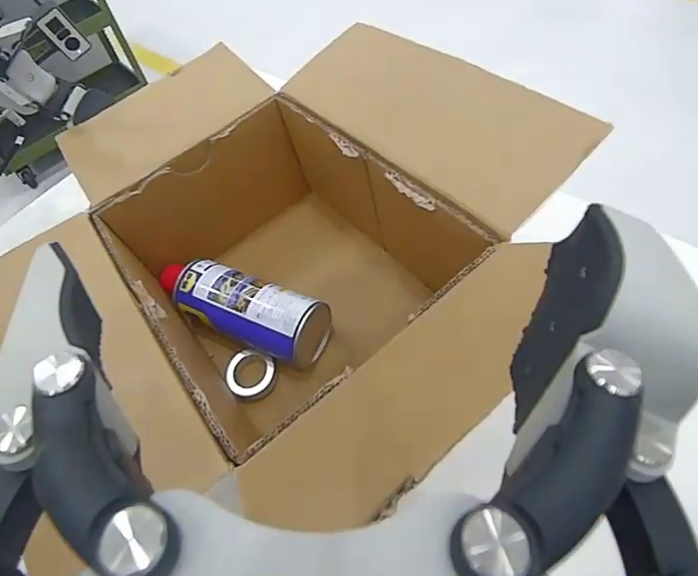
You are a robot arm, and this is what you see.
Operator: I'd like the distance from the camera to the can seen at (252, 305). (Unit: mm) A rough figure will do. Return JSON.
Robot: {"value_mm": 462}
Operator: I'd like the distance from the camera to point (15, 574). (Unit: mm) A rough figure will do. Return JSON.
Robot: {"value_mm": 75}
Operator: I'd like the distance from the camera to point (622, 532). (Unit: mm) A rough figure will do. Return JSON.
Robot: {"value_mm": 82}
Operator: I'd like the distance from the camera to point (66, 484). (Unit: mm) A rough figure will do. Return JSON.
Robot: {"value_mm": 70}
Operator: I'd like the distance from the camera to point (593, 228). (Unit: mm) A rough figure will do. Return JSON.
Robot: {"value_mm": 94}
